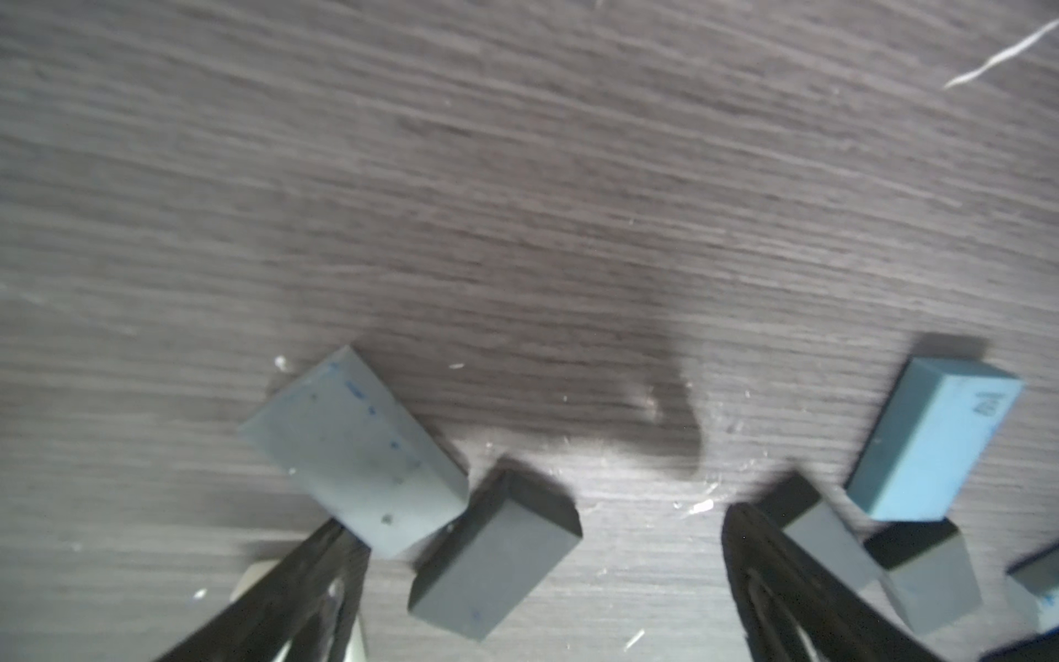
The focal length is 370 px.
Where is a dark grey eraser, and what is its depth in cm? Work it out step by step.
Location: (494, 555)
Edge pixels: (443, 629), (547, 491)
Span in the image = √((547 - 443)² + (629 - 491)²) = 173 px
Real span ≈ 4.5 cm
Distance from the camera = focal length × real span / span in the image = 370 × 4.5 / 173 = 9.6 cm
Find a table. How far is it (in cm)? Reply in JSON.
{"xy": [516, 200], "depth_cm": 7.1}
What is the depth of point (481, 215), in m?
0.071
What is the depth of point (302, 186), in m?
0.066
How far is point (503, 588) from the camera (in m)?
0.095
